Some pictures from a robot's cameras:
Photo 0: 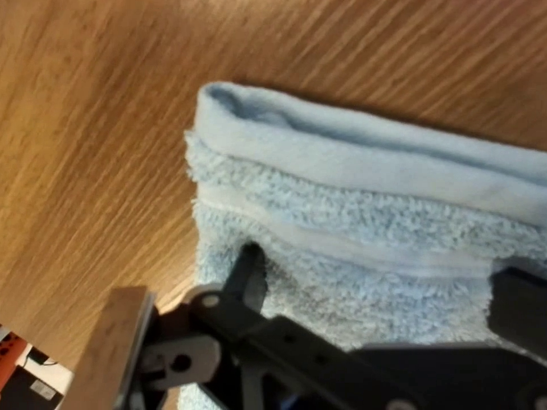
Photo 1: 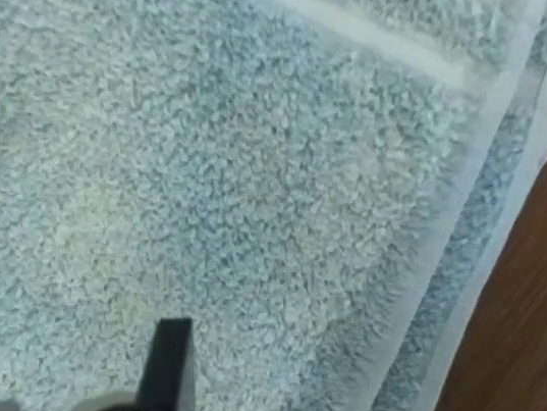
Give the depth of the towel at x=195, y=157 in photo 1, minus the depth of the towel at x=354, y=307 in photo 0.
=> 6.2 cm
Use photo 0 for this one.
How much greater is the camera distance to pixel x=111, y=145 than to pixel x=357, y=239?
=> 2.9 cm
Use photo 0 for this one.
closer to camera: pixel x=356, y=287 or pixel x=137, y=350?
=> Pixel x=137, y=350
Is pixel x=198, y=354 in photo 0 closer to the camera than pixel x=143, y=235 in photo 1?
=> Yep
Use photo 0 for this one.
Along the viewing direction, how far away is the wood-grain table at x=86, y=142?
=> 16.3 cm
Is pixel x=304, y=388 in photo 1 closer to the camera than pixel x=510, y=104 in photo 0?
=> Nope
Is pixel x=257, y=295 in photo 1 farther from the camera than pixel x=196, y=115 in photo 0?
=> Yep
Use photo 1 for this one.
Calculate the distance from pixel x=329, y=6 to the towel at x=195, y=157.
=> 5.3 cm
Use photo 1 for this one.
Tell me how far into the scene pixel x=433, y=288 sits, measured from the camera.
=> 22.9 cm
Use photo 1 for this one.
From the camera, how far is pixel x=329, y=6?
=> 19.8 cm
